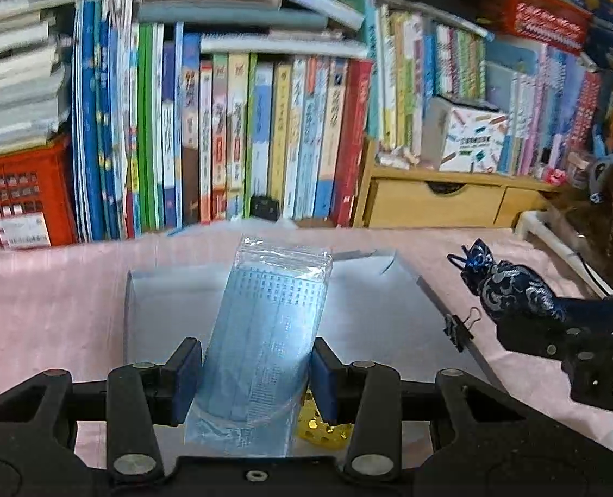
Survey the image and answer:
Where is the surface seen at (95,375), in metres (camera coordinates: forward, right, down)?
(0.293, -0.173, 0.107)

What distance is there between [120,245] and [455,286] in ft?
1.340

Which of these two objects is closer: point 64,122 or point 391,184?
point 64,122

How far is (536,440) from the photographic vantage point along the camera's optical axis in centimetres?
6.1

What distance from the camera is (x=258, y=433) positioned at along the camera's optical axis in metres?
0.122

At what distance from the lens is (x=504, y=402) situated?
0.261 feet

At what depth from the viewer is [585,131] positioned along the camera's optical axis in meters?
0.617

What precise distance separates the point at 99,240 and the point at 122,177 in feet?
0.309

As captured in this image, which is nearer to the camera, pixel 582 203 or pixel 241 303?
pixel 241 303

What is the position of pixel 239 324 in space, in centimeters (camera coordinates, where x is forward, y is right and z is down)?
(13.2, -2.2, 2.5)

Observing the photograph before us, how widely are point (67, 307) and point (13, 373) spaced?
3.71 inches

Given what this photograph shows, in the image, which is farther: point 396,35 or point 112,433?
point 396,35

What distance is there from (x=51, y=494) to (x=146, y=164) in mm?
458

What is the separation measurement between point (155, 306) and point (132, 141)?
19.3 cm

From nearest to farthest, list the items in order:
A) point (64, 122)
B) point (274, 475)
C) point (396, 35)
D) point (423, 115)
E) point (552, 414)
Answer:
1. point (274, 475)
2. point (552, 414)
3. point (64, 122)
4. point (396, 35)
5. point (423, 115)

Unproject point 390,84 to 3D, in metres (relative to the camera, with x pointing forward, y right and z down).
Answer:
(0.531, 0.122, -0.229)

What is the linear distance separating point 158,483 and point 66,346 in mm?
324

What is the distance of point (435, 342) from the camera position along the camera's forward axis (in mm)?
380

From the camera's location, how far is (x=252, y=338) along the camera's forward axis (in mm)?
130

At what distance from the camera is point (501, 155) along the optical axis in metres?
0.582

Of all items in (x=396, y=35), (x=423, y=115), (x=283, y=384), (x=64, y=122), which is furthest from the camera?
(x=423, y=115)

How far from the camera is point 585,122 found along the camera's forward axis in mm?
609

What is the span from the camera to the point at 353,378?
10.0 centimetres
